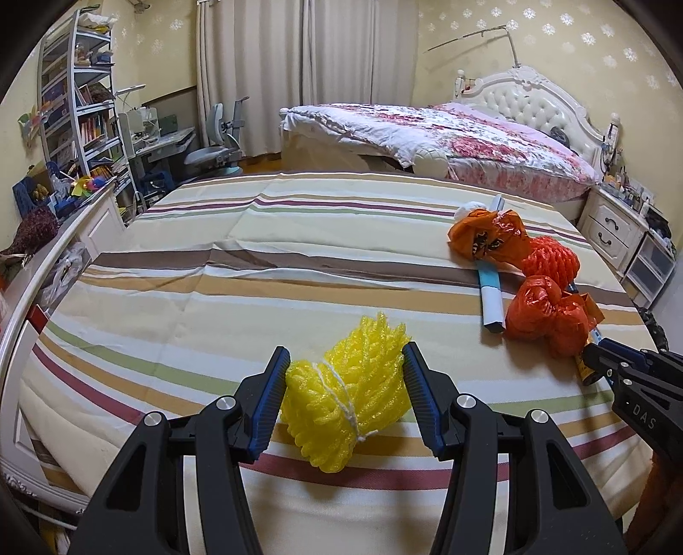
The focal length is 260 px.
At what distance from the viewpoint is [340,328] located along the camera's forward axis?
0.18 metres

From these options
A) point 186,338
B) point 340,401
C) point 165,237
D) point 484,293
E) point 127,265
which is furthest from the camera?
point 165,237

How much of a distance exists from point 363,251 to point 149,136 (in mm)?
2525

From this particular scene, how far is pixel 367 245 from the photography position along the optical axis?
0.26 m

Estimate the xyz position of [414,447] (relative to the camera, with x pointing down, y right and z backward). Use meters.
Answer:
(0.088, 0.038, -0.121)

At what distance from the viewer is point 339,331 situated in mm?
181

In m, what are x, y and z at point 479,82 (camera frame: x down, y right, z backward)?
(-2.167, 1.419, -1.855)

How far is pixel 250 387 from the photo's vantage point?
84 mm

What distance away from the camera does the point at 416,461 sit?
0.12 m

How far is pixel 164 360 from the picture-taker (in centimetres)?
15.3

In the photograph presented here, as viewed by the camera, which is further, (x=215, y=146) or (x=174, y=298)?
(x=215, y=146)

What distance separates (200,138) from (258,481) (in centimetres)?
292.6

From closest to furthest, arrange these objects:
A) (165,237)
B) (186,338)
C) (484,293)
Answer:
(186,338) → (484,293) → (165,237)

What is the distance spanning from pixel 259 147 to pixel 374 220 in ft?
8.98

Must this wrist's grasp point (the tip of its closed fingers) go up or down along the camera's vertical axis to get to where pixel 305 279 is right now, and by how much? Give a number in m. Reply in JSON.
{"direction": "up", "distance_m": 0.041}

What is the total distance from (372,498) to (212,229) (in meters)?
0.31

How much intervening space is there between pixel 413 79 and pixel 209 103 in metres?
2.40

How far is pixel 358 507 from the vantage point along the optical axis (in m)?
0.10

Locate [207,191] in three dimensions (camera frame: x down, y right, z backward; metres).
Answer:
(-0.164, -0.238, -0.388)

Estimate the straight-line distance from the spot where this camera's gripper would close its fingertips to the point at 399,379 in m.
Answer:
0.03

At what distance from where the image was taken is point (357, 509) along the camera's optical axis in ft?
0.31

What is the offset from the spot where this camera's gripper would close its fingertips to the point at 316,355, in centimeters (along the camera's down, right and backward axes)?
(1.0, -1.9, -3.6)

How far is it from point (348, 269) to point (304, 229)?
0.09m

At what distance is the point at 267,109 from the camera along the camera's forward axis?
7.089 feet

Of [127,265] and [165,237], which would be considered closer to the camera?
[127,265]

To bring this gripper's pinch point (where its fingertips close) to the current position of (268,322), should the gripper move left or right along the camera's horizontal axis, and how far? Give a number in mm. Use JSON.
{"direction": "left", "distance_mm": 56}

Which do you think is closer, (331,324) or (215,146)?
(331,324)
